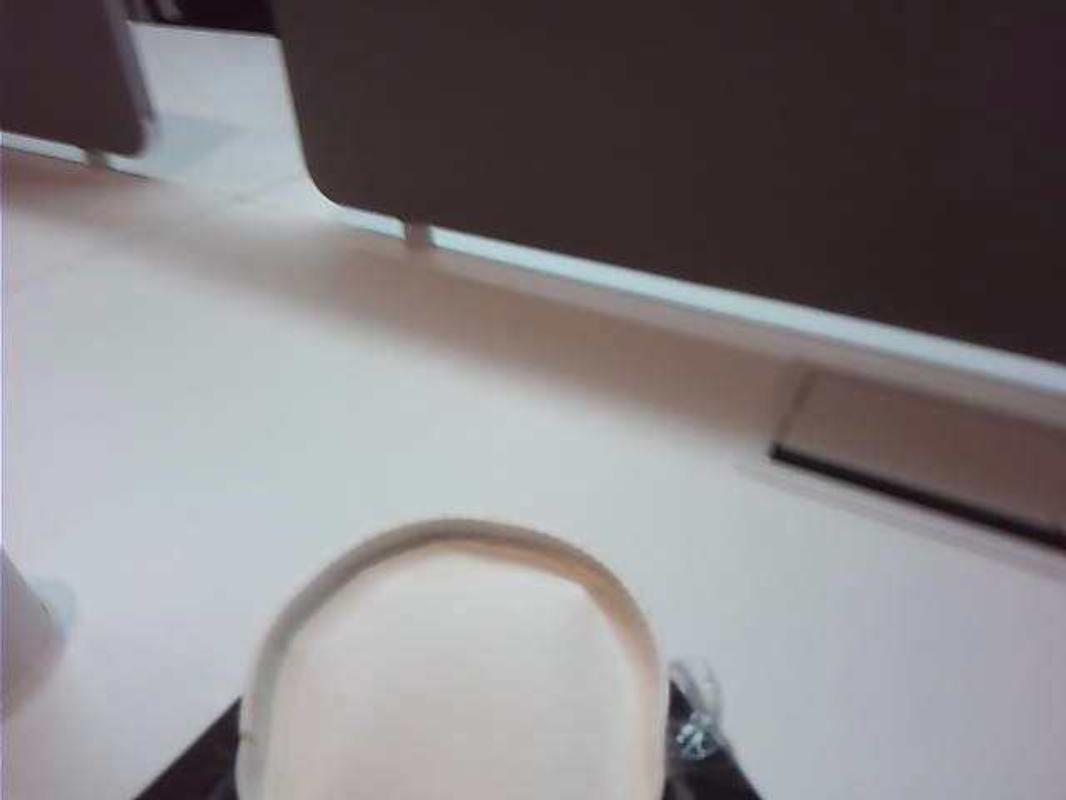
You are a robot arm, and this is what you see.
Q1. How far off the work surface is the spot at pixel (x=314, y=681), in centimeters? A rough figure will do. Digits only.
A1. 15

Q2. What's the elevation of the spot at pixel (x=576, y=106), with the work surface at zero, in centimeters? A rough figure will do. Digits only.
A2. 12

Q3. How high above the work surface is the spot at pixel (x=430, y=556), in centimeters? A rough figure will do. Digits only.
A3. 15

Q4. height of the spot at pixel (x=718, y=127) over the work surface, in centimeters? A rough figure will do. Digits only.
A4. 12

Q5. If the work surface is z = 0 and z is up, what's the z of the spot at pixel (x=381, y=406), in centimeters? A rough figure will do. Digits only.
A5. 0

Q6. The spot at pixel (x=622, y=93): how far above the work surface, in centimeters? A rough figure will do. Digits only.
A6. 13

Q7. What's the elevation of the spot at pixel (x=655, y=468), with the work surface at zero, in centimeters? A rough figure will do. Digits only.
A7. 0

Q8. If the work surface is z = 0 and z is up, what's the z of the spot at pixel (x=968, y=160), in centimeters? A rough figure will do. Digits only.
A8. 12

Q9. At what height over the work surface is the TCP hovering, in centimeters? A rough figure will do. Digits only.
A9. 15

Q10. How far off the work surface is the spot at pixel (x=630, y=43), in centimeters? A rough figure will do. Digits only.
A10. 16

